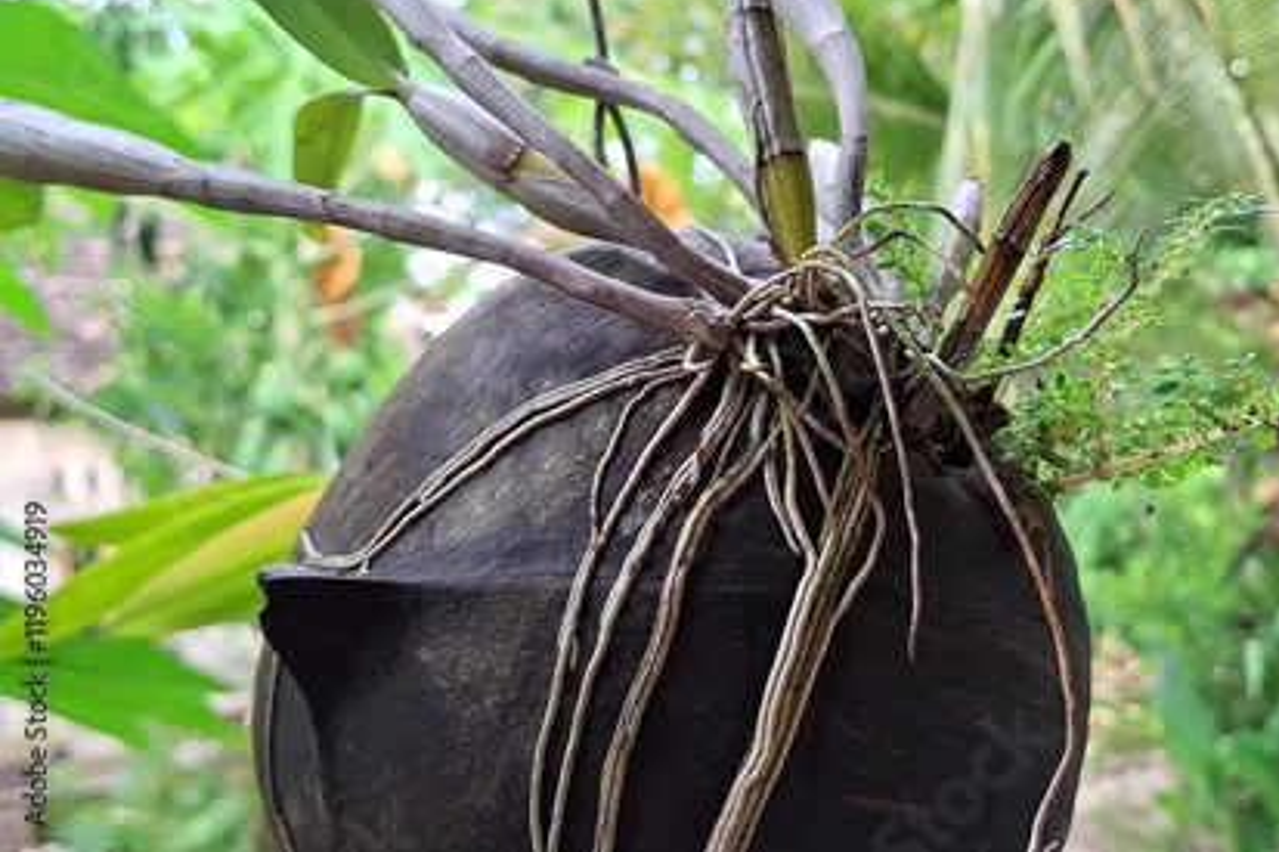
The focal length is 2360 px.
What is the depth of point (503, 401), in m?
0.511
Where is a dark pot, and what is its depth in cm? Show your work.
Pixel: (493, 596)
Endpoints: (264, 584), (1082, 701)
Apparent size = sqrt((1082 - 264)^2 + (701 - 584)^2) = 826 px
Physical size ≈ 17.0 cm
Distance = focal length * physical size / apparent size = 2360 * 17.0 / 826 = 48.6 cm
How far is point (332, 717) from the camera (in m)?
0.492
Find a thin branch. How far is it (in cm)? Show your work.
Pixel: (611, 94)
Endpoints: (450, 20), (750, 162)
Apparent size = sqrt((750 - 450)^2 + (162 - 20)^2) = 332 px
Physical size ≈ 8.3 cm
Distance = focal length * physical size / apparent size = 2360 * 8.3 / 332 = 59.0 cm
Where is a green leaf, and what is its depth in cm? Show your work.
Pixel: (171, 506)
Endpoints: (57, 534), (320, 478)
Apparent size = sqrt((320 - 57)^2 + (534 - 478)^2) = 269 px
Physical size ≈ 7.9 cm
Distance = focal length * physical size / apparent size = 2360 * 7.9 / 269 = 69.3 cm
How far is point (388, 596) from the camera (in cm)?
48.5
